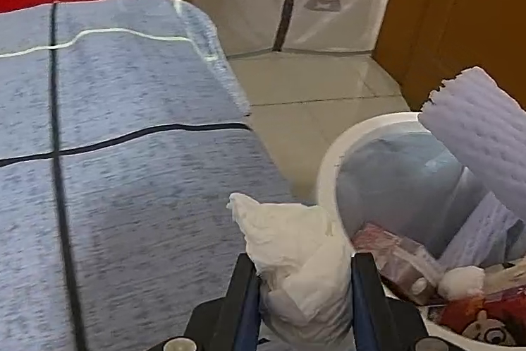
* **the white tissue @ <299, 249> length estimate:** 1.5 inches
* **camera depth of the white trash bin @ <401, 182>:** 15.3 inches
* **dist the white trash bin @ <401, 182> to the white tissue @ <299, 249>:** 11.6 inches
